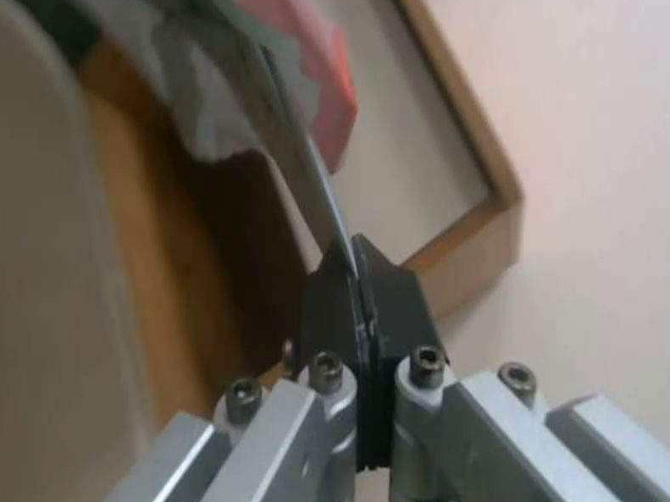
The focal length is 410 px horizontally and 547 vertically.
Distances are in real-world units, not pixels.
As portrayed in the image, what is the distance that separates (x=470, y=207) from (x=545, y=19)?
1.430 ft

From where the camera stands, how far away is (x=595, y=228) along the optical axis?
57.3cm

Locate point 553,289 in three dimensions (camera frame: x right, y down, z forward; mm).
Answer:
(303, 41, 586)

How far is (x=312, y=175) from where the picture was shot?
0.136 metres

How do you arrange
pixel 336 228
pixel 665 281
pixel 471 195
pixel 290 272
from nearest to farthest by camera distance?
1. pixel 336 228
2. pixel 471 195
3. pixel 665 281
4. pixel 290 272

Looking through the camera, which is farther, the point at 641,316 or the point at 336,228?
the point at 641,316

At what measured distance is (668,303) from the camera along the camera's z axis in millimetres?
536

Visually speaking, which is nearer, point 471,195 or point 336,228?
point 336,228

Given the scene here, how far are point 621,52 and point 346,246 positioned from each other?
625 millimetres

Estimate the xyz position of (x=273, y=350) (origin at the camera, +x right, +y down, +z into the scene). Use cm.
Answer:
(-10.5, 12.5, 68.3)

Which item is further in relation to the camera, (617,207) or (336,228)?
(617,207)

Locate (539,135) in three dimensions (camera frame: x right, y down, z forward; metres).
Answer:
(0.293, -0.126, 0.607)

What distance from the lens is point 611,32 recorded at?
0.587m

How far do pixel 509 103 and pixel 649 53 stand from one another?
17.4 cm

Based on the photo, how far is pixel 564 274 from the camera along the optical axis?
583mm

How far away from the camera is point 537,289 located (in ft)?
1.950

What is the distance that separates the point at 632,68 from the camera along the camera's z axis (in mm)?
574

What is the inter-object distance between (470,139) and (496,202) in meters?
0.041

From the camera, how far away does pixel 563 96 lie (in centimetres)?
60.0

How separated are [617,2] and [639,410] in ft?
1.361

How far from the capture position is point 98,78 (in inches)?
21.41

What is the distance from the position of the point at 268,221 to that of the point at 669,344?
59.2 cm

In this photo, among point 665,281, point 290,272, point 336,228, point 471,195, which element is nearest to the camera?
point 336,228
